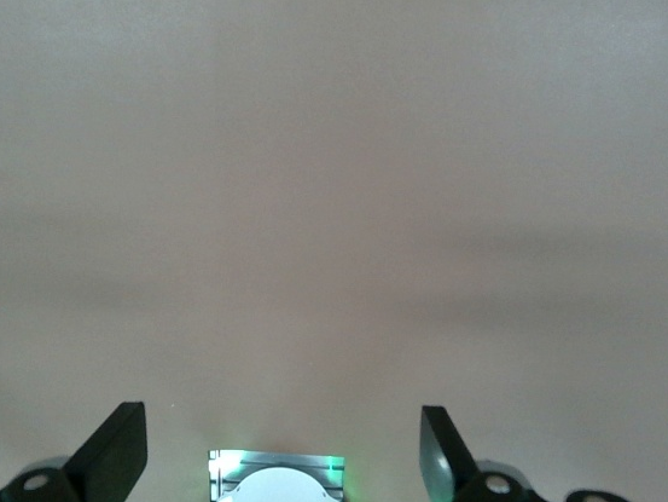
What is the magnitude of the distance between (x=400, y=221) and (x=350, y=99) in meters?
0.155

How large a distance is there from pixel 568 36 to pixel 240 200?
1.334 ft

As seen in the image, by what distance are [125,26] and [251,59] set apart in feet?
0.465

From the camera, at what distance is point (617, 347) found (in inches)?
24.73

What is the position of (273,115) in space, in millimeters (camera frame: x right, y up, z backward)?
(-69, 154, -528)

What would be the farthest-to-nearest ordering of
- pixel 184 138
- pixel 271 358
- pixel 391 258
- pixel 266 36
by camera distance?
1. pixel 271 358
2. pixel 391 258
3. pixel 184 138
4. pixel 266 36

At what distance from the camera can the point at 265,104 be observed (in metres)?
0.524

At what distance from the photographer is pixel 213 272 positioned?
0.587 metres

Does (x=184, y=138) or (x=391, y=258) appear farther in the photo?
(x=391, y=258)

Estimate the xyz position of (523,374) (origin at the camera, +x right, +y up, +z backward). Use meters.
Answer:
(0.256, -0.167, -0.640)

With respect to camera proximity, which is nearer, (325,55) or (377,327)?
(325,55)

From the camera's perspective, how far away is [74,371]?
631 millimetres

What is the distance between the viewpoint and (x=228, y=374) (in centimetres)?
63.5

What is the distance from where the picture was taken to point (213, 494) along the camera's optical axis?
70.0cm

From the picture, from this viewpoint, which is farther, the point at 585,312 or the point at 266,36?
the point at 585,312

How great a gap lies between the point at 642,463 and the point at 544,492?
14.4 cm

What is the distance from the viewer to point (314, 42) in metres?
0.505

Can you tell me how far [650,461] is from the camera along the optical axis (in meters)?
0.687

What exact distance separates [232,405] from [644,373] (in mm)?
564

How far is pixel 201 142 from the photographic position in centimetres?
53.6

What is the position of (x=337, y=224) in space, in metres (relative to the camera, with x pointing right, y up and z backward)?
(0.004, 0.032, -0.570)

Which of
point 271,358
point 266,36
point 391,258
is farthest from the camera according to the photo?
point 271,358
